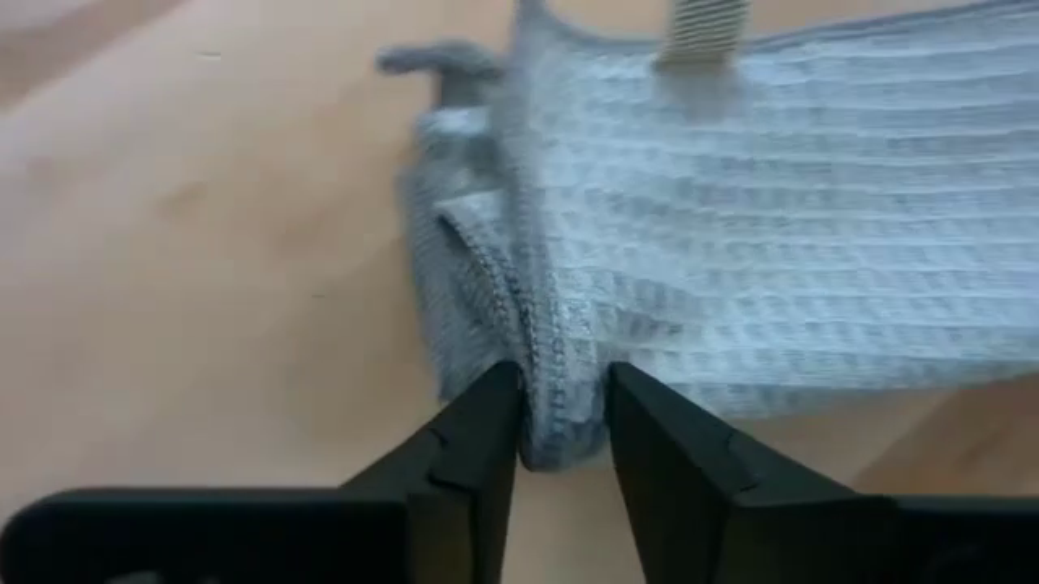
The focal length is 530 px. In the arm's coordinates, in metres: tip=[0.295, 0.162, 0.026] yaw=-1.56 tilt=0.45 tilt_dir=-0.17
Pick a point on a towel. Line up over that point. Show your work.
Towel: pixel (741, 219)
Spot straight below the gripper: (571, 389)
Gap right in the image ≈ 0.051 m
Gap up in the image ≈ 0.043 m
Image right, in the arm's axes = (cos(yaw), sin(yaw)) = (cos(-1.56), sin(-1.56)) = (0.011, -1.000)
Image up, in the arm's axes = (-sin(yaw), cos(yaw)) = (1.000, 0.011)
Move = gap right × image right + gap up × image up = 0.051 × (0.011, -1.000) + 0.043 × (1.000, 0.011) = (0.044, -0.051) m
Target = tip + move = (0.295, 0.162) + (0.044, -0.051) = (0.339, 0.111) m
Length of the move = √(0.044² + (-0.051)²) = 0.067 m
Lined up to begin with (within 0.02 m)? 0.067 ≥ 0.02, so no
